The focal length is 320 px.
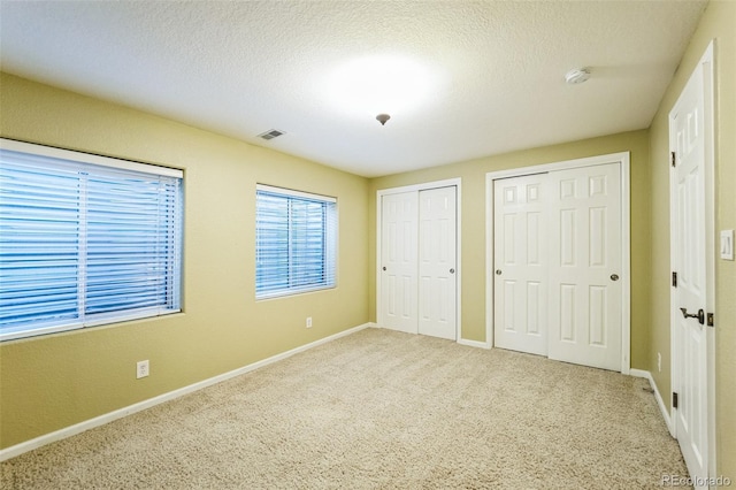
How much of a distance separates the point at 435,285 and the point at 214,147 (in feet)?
10.3

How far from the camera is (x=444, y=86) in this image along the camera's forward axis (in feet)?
7.18

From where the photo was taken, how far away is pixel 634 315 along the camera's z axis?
122 inches

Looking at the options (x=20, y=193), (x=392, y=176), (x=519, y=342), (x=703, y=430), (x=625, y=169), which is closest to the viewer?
(x=703, y=430)

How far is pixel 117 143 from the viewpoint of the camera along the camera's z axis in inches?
95.4

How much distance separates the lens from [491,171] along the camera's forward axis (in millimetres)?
3900

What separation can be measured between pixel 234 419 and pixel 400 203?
339cm

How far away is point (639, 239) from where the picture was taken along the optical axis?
306 centimetres

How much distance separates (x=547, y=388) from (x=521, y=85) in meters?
2.49

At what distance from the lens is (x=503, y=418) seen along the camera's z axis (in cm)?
235

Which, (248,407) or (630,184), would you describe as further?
(630,184)

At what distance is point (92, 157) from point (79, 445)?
6.38ft

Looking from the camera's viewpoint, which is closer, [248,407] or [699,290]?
[699,290]

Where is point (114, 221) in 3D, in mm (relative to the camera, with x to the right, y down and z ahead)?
(-1946, -181, 2469)

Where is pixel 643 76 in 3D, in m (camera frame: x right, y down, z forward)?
(1.77, -1.08, 2.07)

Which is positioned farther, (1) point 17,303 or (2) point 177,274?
(2) point 177,274

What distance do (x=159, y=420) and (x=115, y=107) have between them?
2.35 meters

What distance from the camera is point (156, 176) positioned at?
272 centimetres

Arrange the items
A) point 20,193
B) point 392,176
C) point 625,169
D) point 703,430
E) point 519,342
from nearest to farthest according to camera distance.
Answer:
1. point 703,430
2. point 20,193
3. point 625,169
4. point 519,342
5. point 392,176

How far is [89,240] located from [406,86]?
8.27 feet

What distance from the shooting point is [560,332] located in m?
3.47

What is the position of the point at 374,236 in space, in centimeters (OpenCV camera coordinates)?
(10, -13, 502)

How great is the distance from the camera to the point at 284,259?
3.85 meters
